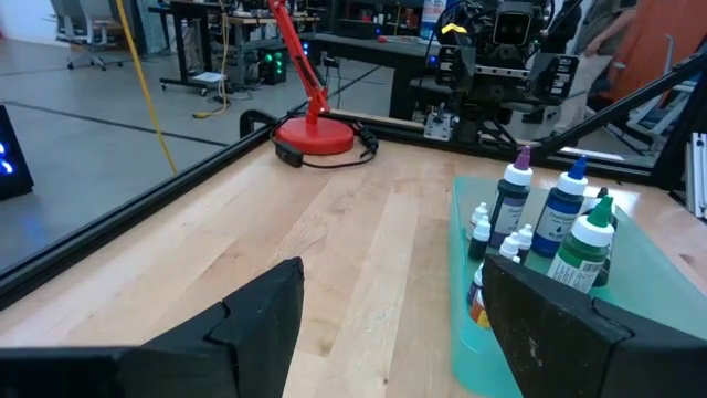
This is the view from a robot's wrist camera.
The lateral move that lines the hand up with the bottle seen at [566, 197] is 20 cm to the right.
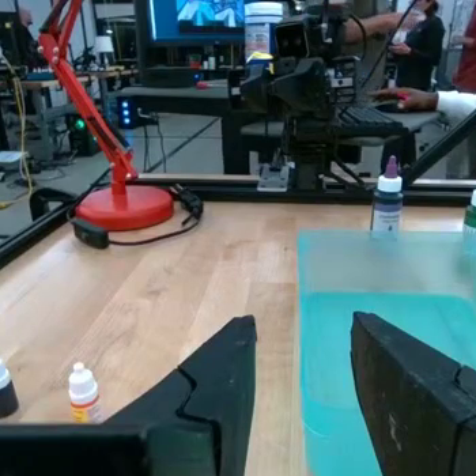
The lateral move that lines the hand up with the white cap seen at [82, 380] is 12 cm to the left.
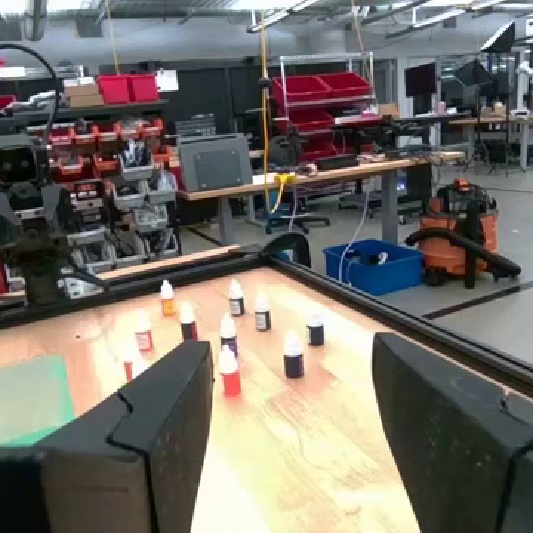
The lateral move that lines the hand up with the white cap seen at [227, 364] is 3 cm to the left.
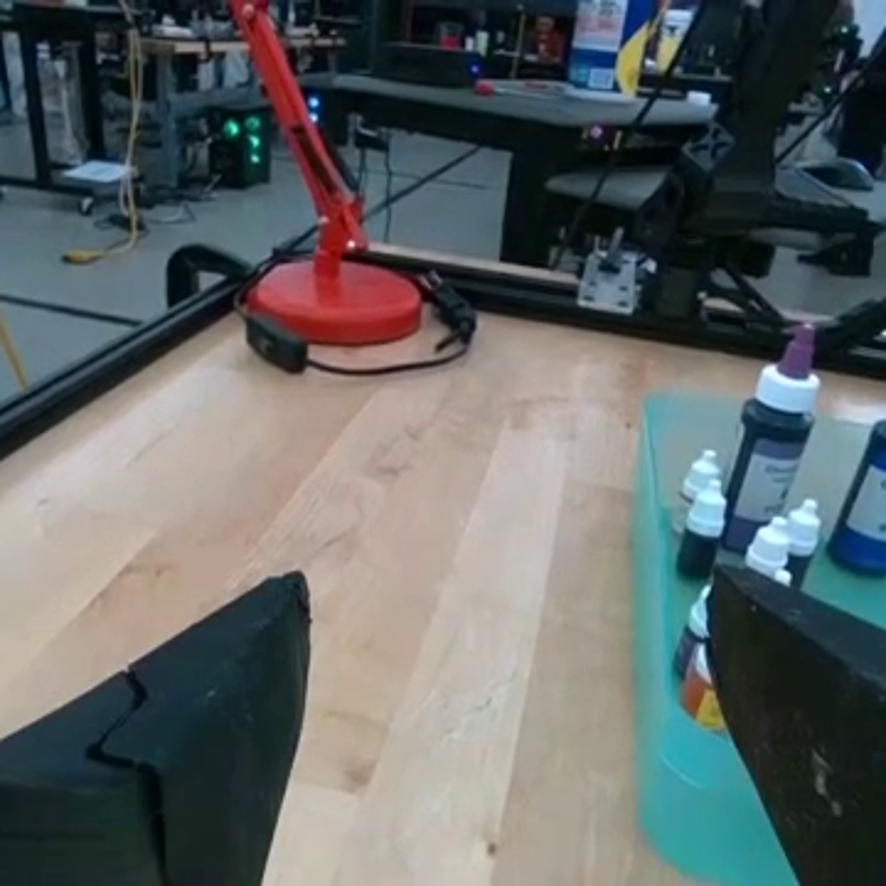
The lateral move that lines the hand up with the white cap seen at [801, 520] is 16 cm to the right.
